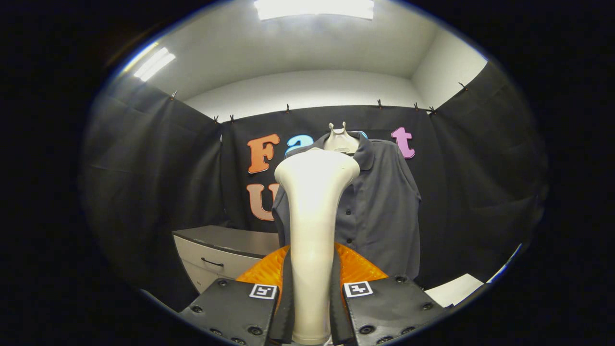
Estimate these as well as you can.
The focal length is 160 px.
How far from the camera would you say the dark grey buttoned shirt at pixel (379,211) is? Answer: It's about 16.0 in away.
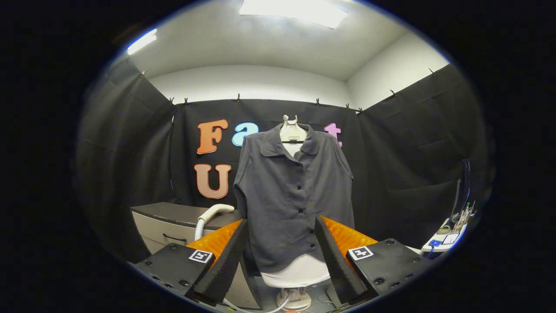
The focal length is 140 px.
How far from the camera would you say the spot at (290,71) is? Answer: It's about 80.5 in away.
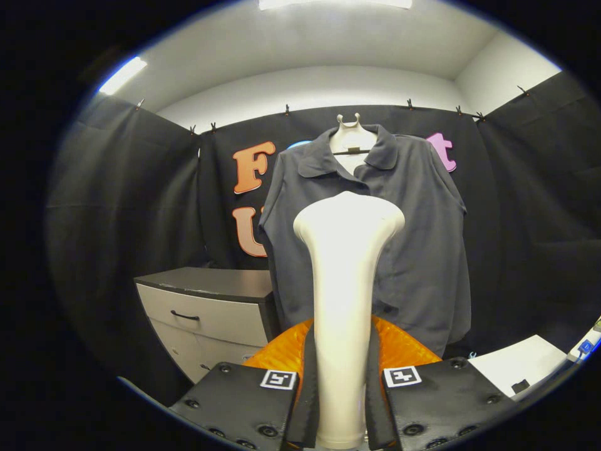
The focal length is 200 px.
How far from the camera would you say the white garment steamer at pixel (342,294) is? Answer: It's about 4.4 in away.
